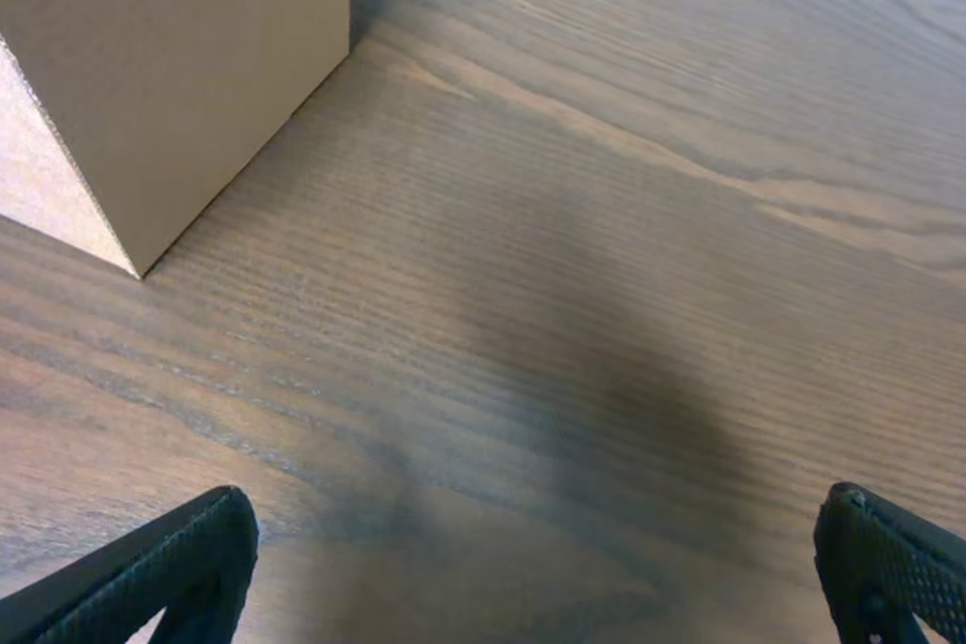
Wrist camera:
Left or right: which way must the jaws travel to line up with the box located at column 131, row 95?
Left
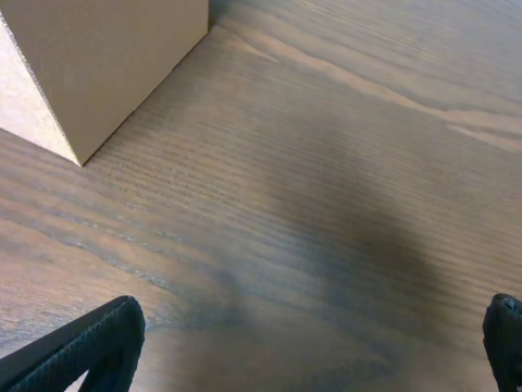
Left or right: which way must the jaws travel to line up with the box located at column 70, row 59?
Left
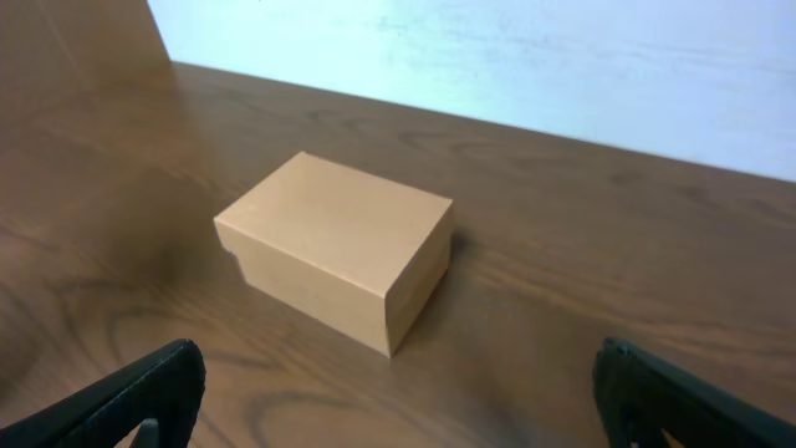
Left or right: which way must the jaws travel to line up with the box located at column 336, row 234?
Left
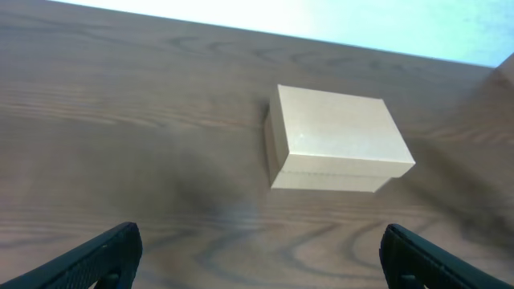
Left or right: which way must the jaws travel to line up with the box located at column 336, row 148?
Right
